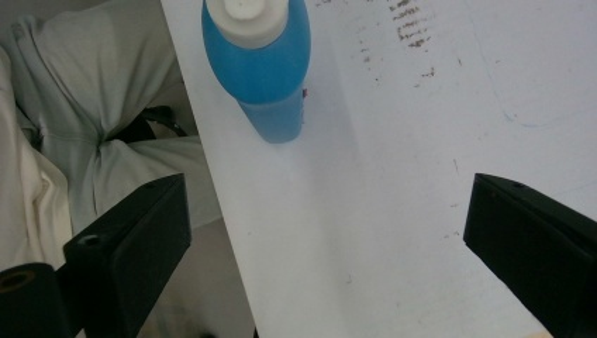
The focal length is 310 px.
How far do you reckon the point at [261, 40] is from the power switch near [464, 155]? Can't see any power switch.
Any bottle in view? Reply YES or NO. YES.
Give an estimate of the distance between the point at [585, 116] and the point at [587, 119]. 0.4 cm.
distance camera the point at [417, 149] 31.0 cm.
